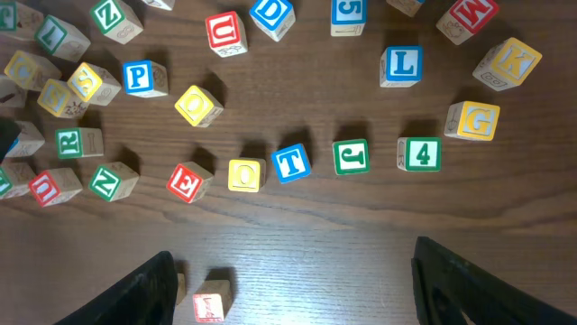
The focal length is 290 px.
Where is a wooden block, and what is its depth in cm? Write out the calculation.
Location: (114, 179)
Endpoints: (103, 199), (123, 164)
Apparent size = sqrt((123 - 103)^2 + (199 - 164)^2) = 40 px
Real size ≈ 4.0 cm
Depth = focal length * real size / apparent size = 290 * 4.0 / 40 = 29.0 cm
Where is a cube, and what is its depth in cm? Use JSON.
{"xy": [401, 59], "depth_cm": 25.5}
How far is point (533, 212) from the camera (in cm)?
27.8
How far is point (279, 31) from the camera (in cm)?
27.6
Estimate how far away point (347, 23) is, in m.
0.258
